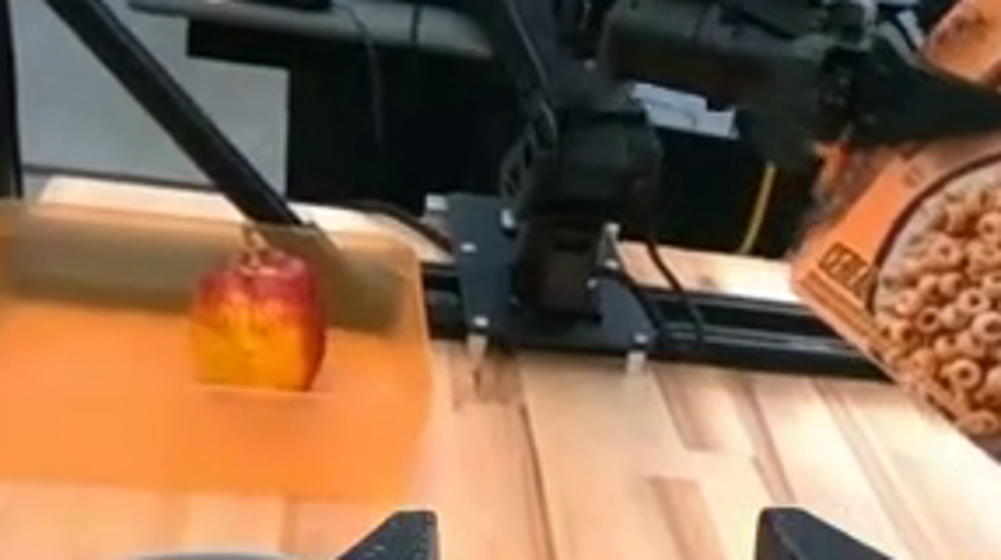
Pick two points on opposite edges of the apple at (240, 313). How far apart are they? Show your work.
True size ~ 6.9 cm
Edge pixels: (190, 313), (323, 313)
Size in pixels = 323 - 190 = 133 px
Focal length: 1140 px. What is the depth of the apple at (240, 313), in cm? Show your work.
Distance from the camera = focal length * true size / size in pixels = 1140 * 6.9 / 133 = 59.1 cm
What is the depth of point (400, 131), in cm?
116.4
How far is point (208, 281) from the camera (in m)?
0.60
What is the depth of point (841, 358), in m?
0.80
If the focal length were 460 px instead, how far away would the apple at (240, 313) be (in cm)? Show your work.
Distance from the camera = focal length * true size / size in pixels = 460 * 6.9 / 133 = 23.9 cm
